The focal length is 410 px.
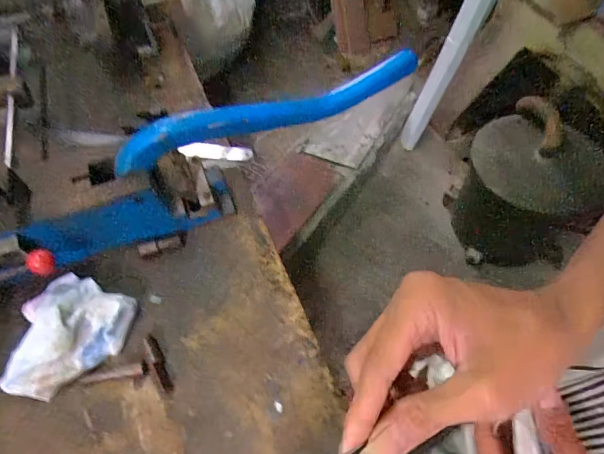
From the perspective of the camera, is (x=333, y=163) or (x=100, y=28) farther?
(x=333, y=163)

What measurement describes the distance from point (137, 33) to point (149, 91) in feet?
0.405

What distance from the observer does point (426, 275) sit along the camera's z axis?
20.9 cm

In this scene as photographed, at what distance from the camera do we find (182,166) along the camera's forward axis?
0.637m

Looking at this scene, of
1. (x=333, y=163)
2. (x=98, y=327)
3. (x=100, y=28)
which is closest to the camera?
(x=98, y=327)

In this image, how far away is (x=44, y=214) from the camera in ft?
1.860

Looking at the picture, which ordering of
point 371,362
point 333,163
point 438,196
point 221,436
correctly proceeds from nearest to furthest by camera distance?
point 371,362, point 221,436, point 333,163, point 438,196

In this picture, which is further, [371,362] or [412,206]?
[412,206]

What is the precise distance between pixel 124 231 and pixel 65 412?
241 millimetres

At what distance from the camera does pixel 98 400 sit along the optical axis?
0.515 m

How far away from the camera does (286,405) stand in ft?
1.631

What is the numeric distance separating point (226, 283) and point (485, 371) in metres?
0.448

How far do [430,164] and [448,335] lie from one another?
69.23 inches

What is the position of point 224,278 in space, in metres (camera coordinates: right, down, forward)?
(-0.112, 0.075, 0.594)

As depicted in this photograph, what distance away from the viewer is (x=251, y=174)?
729 millimetres

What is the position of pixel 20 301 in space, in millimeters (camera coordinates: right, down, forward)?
(-376, 100, 559)

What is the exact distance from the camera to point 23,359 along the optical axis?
514 millimetres

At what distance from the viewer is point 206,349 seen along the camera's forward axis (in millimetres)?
543

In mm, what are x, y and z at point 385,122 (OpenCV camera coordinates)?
(357, -443, 1702)

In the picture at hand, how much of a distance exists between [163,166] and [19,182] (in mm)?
181

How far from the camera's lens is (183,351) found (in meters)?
0.544

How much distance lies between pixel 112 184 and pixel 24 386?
0.272m

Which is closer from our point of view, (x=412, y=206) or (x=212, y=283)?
(x=212, y=283)
